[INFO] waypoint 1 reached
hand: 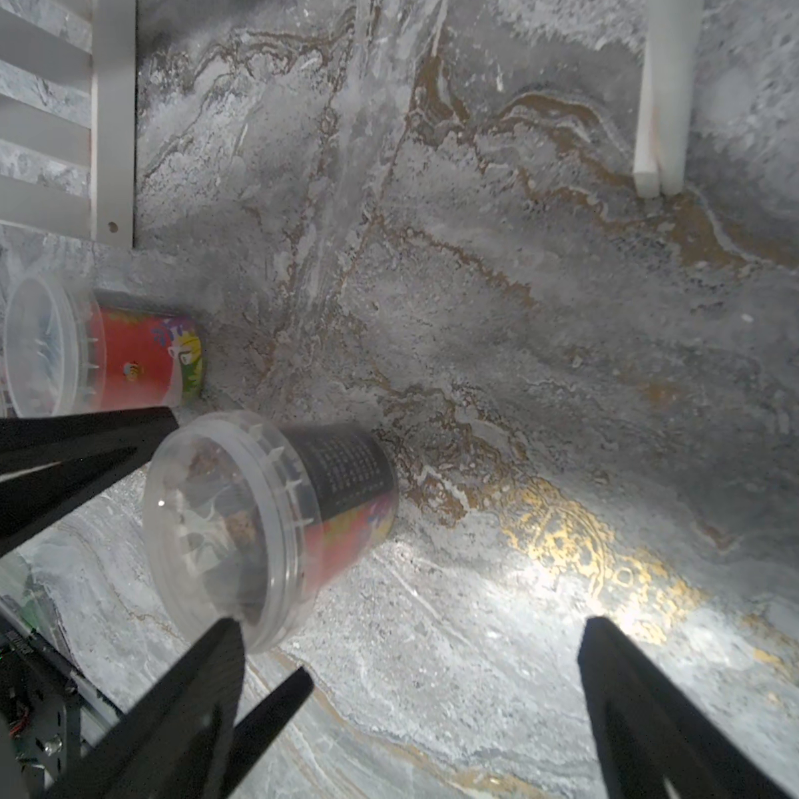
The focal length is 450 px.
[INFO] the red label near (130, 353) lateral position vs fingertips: Left 13.0 centimeters.
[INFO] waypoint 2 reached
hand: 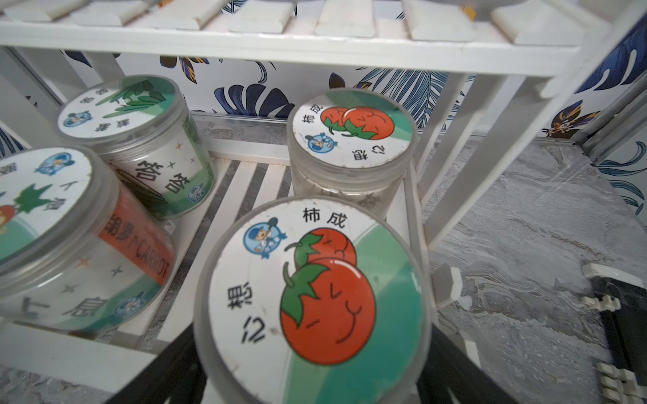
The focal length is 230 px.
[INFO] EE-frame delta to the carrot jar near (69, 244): Left 11.9 centimeters, then up 1.9 centimeters, then forward 2.5 centimeters.
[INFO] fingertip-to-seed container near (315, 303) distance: 3.8 centimeters.
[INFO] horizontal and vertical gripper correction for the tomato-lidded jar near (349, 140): Right 2.0 centimeters, then up 5.6 centimeters.
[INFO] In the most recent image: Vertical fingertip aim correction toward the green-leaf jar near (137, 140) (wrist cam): Up.
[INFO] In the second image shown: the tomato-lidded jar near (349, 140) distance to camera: 13.4 centimeters.
